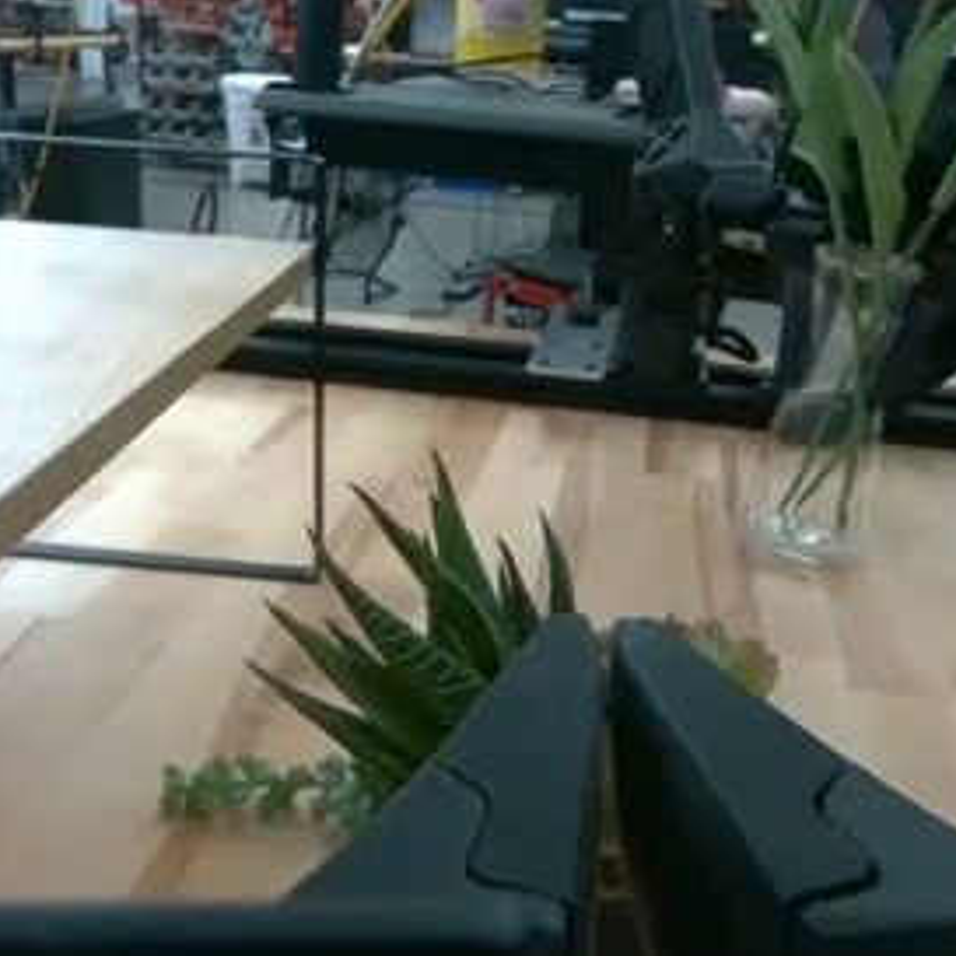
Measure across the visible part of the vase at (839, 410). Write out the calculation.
Actual span ≈ 4.6 cm
Endpoints: (783, 399), (879, 418)
Span in the image = √((879 − 783)² + (418 − 399)²) = 98 px
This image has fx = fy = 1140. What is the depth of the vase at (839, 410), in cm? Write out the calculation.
Depth = focal length × actual span ÷ span in the image = 1140 × 4.6 ÷ 98 = 53.5 cm
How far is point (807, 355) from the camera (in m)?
0.549
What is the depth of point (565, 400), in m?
0.772
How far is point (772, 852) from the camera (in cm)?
6.3
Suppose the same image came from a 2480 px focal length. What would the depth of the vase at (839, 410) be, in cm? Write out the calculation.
Depth = focal length × actual span ÷ span in the image = 2480 × 4.6 ÷ 98 = 116.4 cm
